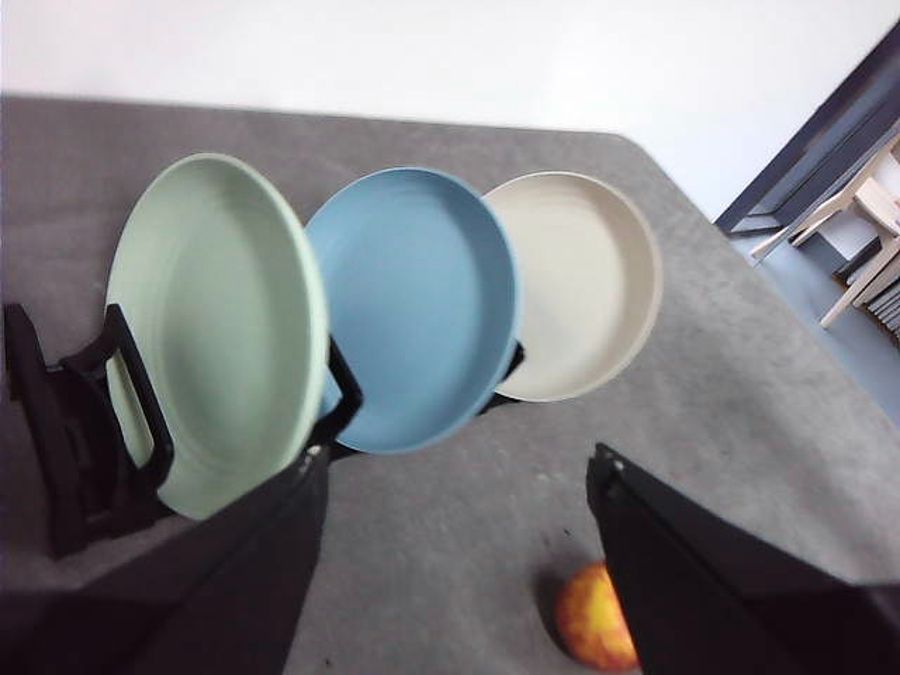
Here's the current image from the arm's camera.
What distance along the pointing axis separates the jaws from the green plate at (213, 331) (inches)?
approx. 10 in

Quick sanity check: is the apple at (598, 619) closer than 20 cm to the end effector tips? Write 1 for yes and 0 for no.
0

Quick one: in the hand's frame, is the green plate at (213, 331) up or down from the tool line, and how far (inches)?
2 in down

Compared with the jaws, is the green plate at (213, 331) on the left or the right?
left

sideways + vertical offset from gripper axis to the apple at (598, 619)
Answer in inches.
3 in right, 9 in down

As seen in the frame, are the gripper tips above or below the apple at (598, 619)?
above

